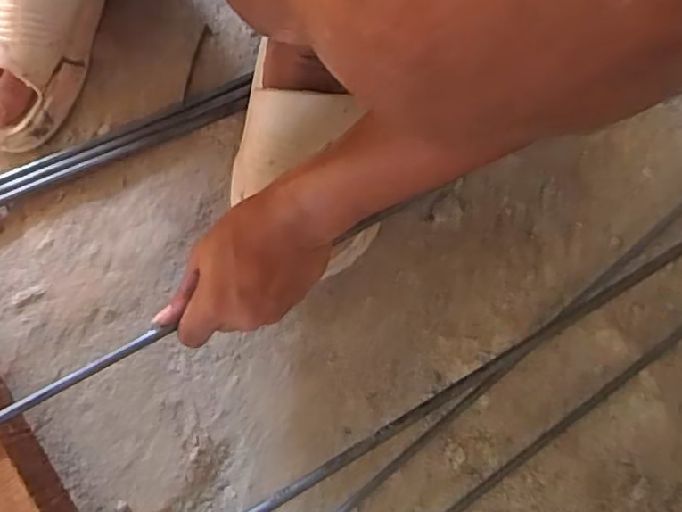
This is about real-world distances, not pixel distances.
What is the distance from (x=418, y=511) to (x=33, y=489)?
28.3 centimetres

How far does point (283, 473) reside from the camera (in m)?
0.43

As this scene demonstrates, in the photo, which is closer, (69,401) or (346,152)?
(346,152)

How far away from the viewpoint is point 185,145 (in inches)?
19.02

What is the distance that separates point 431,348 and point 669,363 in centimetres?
19.1

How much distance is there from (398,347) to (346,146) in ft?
0.65

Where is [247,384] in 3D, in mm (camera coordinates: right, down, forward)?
(-76, 103, 447)

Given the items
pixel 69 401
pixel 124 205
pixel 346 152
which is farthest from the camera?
pixel 124 205

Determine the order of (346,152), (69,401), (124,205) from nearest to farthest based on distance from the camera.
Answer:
(346,152), (69,401), (124,205)

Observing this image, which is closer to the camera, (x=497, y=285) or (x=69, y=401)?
(x=69, y=401)

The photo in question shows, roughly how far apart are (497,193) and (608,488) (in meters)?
0.25

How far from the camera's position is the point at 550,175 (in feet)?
1.71

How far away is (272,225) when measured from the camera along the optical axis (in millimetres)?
369

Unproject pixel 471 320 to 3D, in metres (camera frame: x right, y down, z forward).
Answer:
(0.103, 0.053, 0.481)

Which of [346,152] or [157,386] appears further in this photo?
[157,386]

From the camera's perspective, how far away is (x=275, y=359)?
0.46 metres

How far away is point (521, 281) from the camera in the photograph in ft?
1.64

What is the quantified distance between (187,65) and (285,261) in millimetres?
238

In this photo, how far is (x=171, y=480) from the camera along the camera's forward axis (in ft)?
1.39

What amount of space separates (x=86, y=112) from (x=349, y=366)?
314 mm

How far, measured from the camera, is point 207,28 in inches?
20.03

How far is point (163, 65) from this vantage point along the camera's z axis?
500 millimetres

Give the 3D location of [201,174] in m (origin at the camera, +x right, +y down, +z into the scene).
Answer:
(-0.120, -0.069, 0.478)
